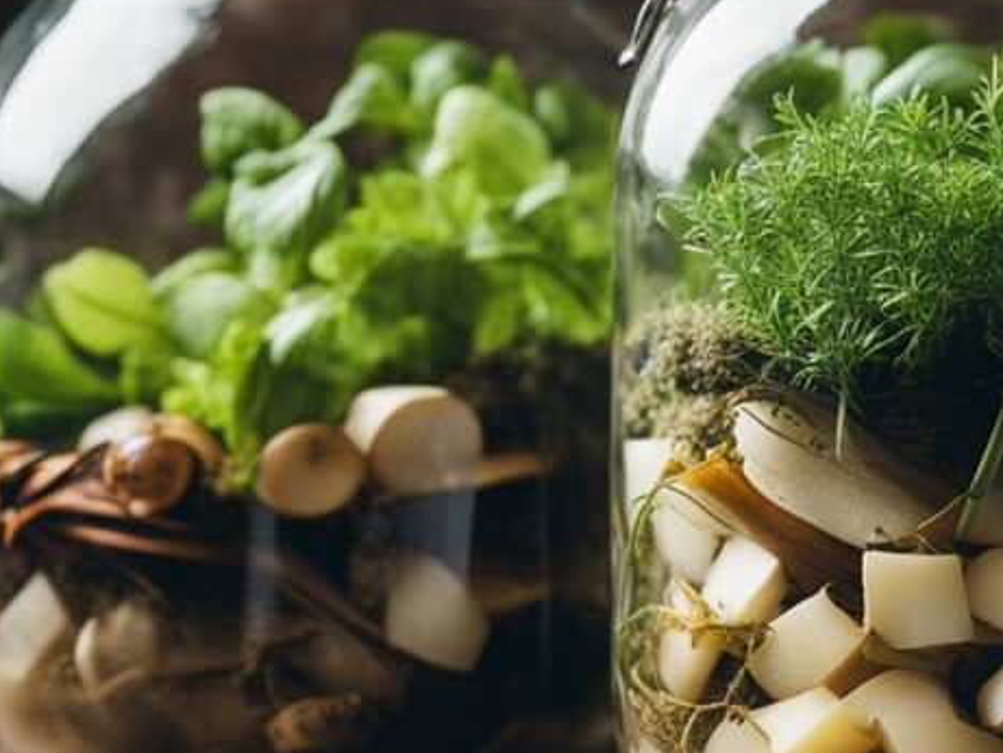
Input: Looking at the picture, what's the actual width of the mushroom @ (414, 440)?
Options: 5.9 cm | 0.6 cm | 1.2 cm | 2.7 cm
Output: 2.7 cm
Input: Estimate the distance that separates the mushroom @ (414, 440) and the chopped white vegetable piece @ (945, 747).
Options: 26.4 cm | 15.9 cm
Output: 15.9 cm
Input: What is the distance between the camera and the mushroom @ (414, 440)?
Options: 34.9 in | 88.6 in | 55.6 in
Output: 34.9 in
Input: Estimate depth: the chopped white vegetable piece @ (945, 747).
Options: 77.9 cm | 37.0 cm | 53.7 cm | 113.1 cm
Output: 77.9 cm
